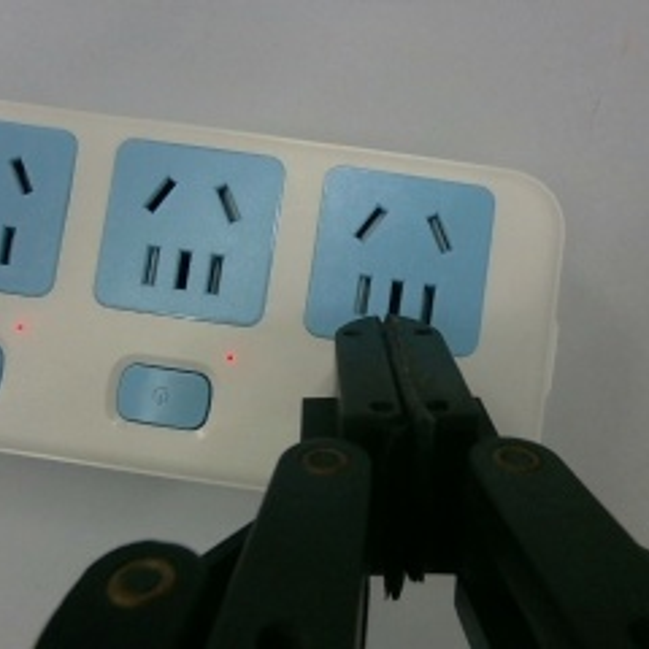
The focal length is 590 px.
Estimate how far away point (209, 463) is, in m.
0.114
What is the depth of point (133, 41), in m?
0.150
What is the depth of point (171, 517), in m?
0.141
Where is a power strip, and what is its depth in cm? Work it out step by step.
Pixel: (66, 282)
Opposite edges: (126, 468), (172, 125)
Span in the image = sqrt((172 - 126)**2 + (468 - 125)**2) = 346 px
Physical span ~ 6.9 cm
Depth = focal length * physical span / span in the image = 590 * 6.9 / 346 = 11.8 cm
